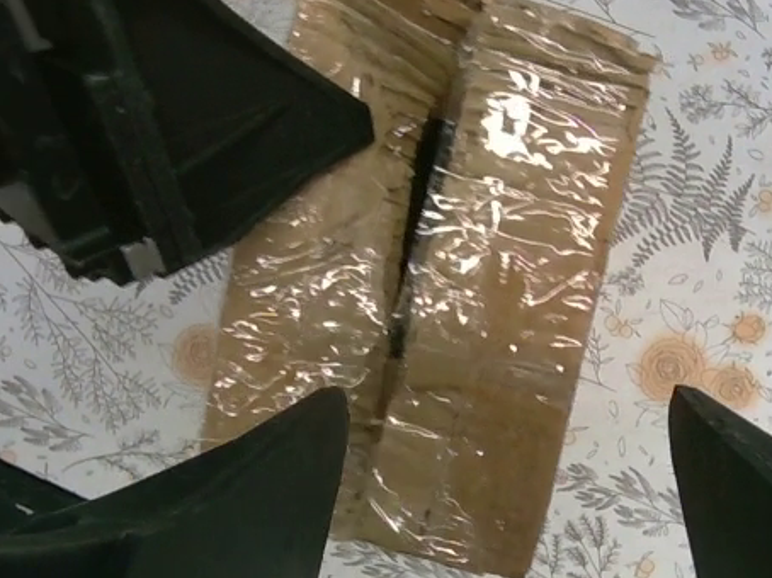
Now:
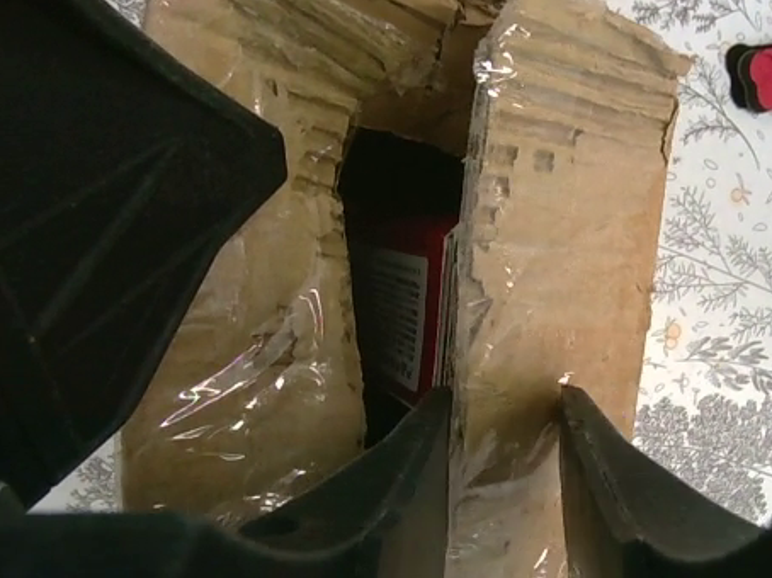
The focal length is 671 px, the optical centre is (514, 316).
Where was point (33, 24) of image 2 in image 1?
[197, 26]
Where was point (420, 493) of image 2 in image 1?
on the gripper
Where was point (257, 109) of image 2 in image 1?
[354, 92]
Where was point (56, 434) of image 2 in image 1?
[183, 240]
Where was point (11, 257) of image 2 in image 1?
[177, 147]
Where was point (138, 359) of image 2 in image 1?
[245, 228]
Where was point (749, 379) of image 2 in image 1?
out of view
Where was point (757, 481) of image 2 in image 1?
out of view
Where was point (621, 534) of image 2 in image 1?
on the gripper
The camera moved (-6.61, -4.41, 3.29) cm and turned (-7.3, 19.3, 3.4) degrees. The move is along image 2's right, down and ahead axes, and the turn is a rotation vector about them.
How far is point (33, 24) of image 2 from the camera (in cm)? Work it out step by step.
Match in image 1: (197, 26)
Lens distortion: small
With the camera's turn undone = (197, 26) rotated by (7.3, -19.3, -3.4) degrees = (-222, -152)
Parallax in x = -222 − 33 = -255 px
Pixels from centre = -222 − 514 = -736 px
Depth = (focal length × move right − pixels from centre × move ahead) ÷ parallax = (671 × (-6.61) − (-736) × 3.29) ÷ (-255) = (-4435.31 − (-2421.44)) ÷ (-255) = -2013.87 ÷ (-255) = 7.9 cm
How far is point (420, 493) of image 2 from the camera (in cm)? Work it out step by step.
Match in image 1: it moves with the camera, so can't triangulate
Depth ≈ 9.2 cm
